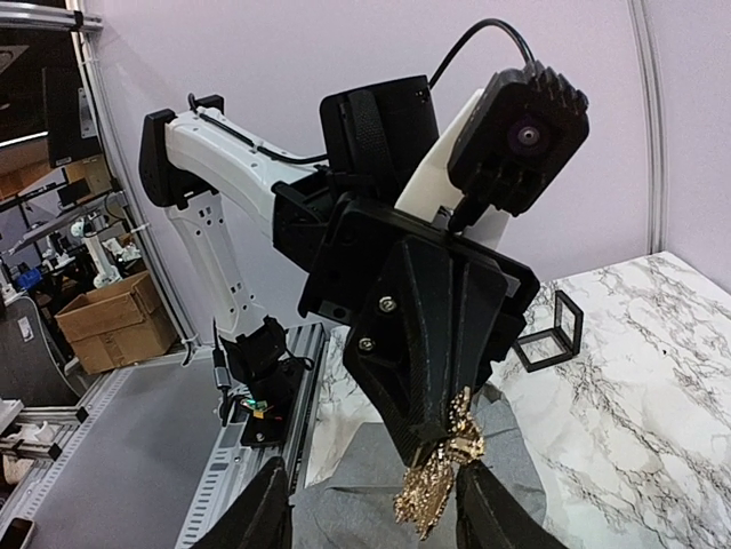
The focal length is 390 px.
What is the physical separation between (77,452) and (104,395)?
184 millimetres

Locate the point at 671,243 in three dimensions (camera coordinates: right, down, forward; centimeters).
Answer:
(61.8, -6.1, 62.5)

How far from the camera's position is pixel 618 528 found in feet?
0.83

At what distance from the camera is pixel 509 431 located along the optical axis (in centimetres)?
33.3

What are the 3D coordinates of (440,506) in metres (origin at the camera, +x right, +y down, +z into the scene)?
(0.018, 0.057, 0.082)

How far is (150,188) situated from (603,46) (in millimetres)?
750

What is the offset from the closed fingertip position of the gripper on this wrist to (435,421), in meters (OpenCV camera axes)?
(0.017, -0.013, 0.006)

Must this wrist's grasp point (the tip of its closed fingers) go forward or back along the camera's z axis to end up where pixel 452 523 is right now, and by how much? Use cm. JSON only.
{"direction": "back", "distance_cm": 2.5}

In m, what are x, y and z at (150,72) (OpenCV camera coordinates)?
(-0.395, -0.364, 0.568)

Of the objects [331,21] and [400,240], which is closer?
[400,240]

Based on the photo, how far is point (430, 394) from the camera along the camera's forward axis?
10.5 cm

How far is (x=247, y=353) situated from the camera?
493mm

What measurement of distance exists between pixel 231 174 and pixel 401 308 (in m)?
0.24

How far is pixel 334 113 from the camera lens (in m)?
0.23

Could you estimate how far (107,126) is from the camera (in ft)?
1.99

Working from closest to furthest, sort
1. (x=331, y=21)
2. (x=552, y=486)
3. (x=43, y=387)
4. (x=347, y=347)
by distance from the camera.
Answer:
(x=347, y=347), (x=552, y=486), (x=331, y=21), (x=43, y=387)

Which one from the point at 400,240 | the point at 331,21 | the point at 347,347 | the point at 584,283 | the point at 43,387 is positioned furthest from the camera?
the point at 43,387

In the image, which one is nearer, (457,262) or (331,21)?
(457,262)

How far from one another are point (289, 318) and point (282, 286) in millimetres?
74

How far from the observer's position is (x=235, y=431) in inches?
21.01

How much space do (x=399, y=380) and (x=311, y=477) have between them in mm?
348

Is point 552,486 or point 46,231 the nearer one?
point 552,486

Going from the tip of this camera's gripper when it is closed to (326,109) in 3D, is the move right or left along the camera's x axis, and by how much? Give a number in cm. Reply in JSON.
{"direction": "left", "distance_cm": 2.7}

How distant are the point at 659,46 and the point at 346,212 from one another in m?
0.73

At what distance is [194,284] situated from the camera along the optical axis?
0.75 m

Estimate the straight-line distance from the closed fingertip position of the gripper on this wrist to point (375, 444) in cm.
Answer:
30.7

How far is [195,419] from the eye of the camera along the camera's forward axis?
577 mm
